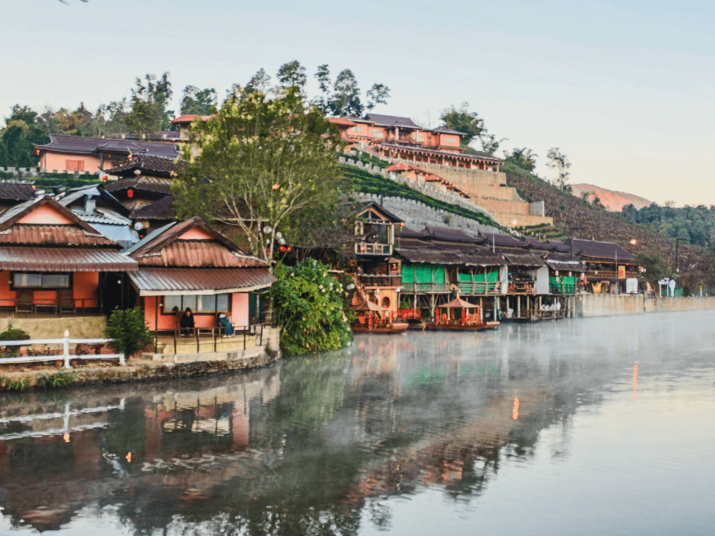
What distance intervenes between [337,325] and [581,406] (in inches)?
663

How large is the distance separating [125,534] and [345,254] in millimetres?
38515

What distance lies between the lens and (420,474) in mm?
15328

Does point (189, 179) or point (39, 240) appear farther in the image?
point (189, 179)

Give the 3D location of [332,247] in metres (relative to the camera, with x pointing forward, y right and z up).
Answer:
(46.12, -1.58, 1.30)

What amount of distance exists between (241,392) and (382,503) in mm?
12074

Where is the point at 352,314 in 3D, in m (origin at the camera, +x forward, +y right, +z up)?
(46.50, -0.33, -2.95)

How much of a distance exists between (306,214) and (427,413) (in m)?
18.8

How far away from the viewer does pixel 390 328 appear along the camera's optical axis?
48906mm

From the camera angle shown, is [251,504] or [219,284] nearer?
[251,504]

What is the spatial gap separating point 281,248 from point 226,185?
20.8 ft

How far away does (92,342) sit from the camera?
24.9 m

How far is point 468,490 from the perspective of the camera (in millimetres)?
14383

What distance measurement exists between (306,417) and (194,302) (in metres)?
10.8

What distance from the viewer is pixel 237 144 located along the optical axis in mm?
33875

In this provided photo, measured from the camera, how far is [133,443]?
17.7 m

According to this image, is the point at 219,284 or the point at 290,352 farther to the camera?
the point at 290,352

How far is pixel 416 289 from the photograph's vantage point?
188 ft

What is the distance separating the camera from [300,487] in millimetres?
14320

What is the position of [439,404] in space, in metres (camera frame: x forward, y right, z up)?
(23.61, 2.66, -4.42)

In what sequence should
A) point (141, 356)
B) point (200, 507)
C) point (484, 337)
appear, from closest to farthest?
point (200, 507) < point (141, 356) < point (484, 337)

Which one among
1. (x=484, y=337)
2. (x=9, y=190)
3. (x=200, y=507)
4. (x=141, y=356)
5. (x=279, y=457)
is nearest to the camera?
(x=200, y=507)

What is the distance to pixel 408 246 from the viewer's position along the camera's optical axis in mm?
61438
